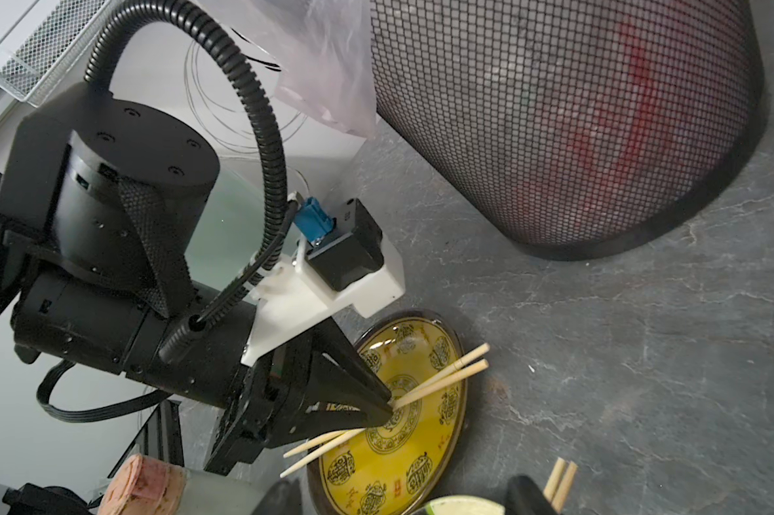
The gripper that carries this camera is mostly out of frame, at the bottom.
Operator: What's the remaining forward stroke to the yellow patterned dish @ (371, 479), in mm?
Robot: The yellow patterned dish @ (371, 479): 138 millimeters.
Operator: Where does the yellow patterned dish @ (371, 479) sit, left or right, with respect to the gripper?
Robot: For the yellow patterned dish @ (371, 479), it's left.
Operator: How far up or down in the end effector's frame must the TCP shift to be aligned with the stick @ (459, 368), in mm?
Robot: The up/down move of the end effector in its own frame that lines it up with the stick @ (459, 368) is 104 millimeters down.
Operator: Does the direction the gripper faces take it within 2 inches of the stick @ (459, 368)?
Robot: No
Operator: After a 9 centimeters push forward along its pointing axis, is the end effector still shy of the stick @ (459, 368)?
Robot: Yes
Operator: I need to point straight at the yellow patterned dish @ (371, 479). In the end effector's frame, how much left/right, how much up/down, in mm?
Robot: It's 22 millimeters to the left and 176 millimeters down.
